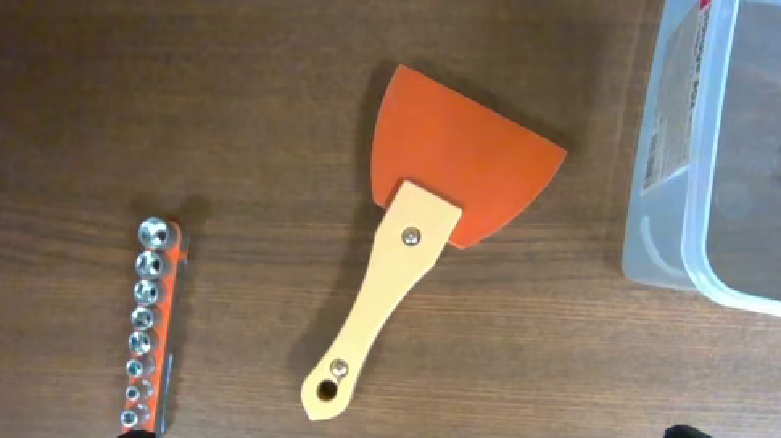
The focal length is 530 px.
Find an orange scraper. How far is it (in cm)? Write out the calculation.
Location: (464, 166)
Edges: (320, 418), (482, 109)
Size in the image = sqrt((482 - 320)^2 + (418 - 109)^2) = 349 px
Physical size ≈ 17.7 cm
Depth = focal length * physical size / size in the image = 530 * 17.7 / 349 = 26.9 cm
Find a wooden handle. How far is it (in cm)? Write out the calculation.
Location: (421, 216)
Edges: (314, 419), (433, 196)
Size in the image = sqrt((433 - 314)^2 + (419 - 196)^2) = 253 px
Physical size ≈ 12.7 cm
Depth = focal length * physical size / size in the image = 530 * 12.7 / 253 = 26.6 cm
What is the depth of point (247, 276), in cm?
28.2
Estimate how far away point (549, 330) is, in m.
0.275
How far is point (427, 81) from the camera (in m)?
0.271
